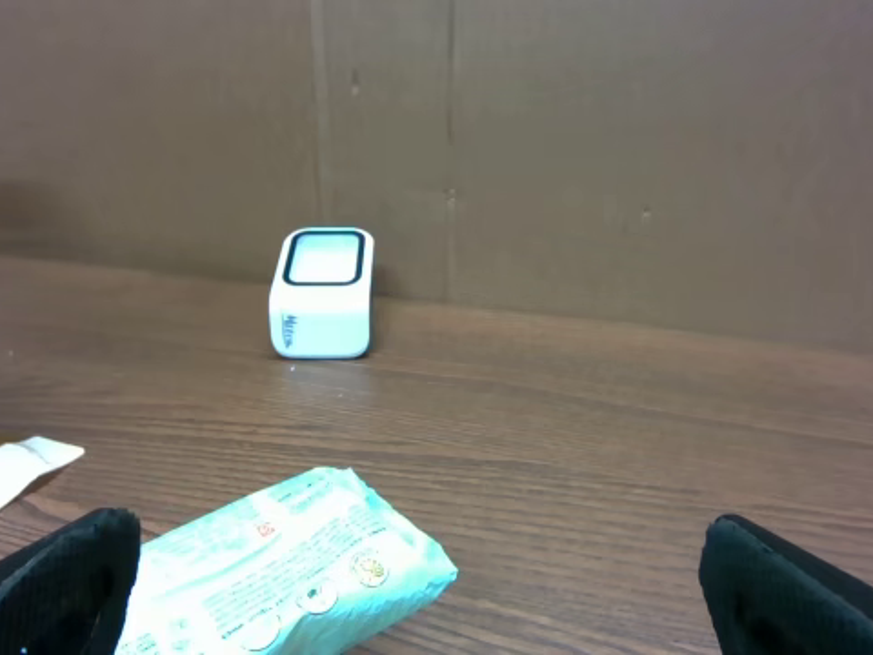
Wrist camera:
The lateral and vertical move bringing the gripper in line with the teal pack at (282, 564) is 1.8in left and 3.1in down.
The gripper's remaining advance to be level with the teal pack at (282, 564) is 2.7in.
